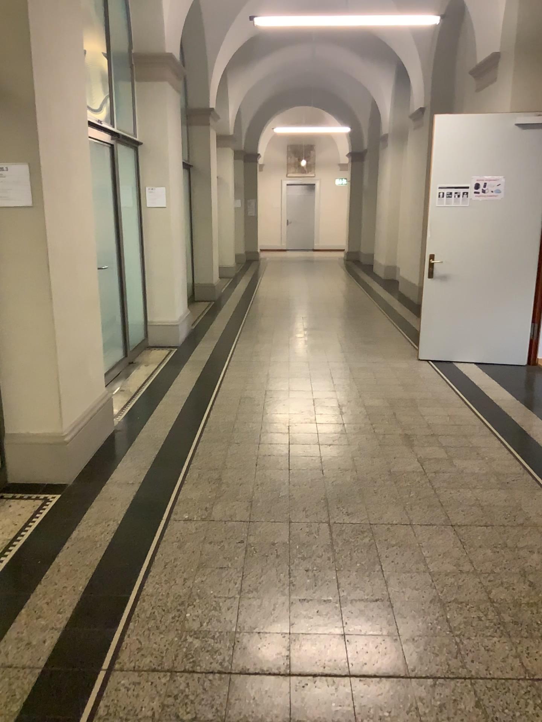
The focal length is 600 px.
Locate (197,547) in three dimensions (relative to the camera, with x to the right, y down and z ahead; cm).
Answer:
(-33, 89, 276)

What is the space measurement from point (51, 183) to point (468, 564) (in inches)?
110

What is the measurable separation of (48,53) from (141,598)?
8.78 feet

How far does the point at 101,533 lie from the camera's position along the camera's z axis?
288cm

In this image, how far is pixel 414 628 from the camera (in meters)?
2.23

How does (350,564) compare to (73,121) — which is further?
(73,121)

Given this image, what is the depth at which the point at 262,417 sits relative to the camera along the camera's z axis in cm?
448

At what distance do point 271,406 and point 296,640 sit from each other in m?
2.62

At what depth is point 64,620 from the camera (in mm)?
2262

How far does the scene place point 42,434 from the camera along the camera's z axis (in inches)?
133

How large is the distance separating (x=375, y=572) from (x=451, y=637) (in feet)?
1.47

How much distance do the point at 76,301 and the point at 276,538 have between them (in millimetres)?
1768

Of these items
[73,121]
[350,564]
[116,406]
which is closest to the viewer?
[350,564]

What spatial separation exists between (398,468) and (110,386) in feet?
7.35

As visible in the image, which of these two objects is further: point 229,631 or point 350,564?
point 350,564

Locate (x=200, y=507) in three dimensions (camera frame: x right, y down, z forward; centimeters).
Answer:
(-36, 81, 312)

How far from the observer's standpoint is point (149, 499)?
3.22 metres

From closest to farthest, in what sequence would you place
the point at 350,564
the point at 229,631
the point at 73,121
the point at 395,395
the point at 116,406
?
the point at 229,631, the point at 350,564, the point at 73,121, the point at 116,406, the point at 395,395

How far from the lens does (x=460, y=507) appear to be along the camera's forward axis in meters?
3.11

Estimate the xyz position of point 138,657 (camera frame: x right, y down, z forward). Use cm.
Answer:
(-46, 106, 209)

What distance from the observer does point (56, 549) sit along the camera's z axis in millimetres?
2734

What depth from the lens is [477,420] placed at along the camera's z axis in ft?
14.4
